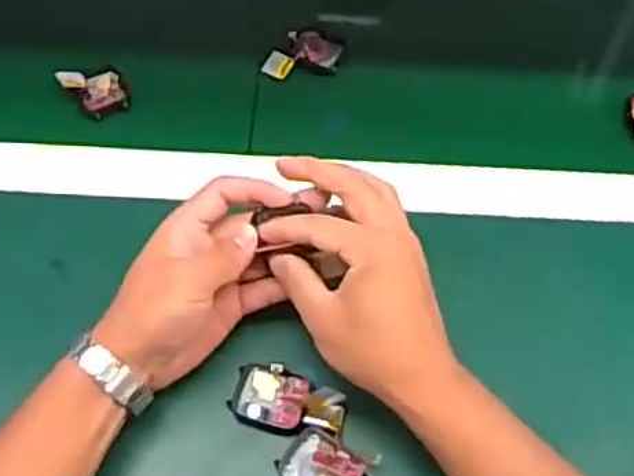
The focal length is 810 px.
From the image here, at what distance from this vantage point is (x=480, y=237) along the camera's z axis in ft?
1.749

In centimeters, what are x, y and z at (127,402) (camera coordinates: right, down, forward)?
(-10.4, 9.0, 44.8)

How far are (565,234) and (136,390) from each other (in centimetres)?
28.7

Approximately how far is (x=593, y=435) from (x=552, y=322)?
0.072 meters

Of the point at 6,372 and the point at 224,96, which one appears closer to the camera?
the point at 6,372

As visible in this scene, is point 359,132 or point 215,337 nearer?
point 215,337

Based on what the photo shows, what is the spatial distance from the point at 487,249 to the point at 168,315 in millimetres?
214

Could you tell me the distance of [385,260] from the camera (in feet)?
1.405

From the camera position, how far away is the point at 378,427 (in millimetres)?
481

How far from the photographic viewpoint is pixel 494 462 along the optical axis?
401 millimetres

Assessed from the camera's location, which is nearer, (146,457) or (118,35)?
(146,457)

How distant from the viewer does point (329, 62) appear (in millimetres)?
623

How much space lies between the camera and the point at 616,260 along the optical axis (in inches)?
20.80

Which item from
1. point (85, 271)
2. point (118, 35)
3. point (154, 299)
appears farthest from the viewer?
point (118, 35)

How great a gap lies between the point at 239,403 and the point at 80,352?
9.8 cm

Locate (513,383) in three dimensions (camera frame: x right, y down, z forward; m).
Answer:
(0.122, 0.090, 0.507)

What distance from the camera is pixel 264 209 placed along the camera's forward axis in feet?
1.539

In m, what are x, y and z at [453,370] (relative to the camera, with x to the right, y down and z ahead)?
(0.071, 0.069, 0.423)

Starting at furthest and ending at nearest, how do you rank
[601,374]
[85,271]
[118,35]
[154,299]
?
[118,35], [85,271], [601,374], [154,299]

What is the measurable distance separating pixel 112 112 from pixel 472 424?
0.354 m

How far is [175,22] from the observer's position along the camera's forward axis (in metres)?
0.829

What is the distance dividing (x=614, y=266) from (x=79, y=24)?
1.790 feet

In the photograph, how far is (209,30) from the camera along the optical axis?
2.786 feet
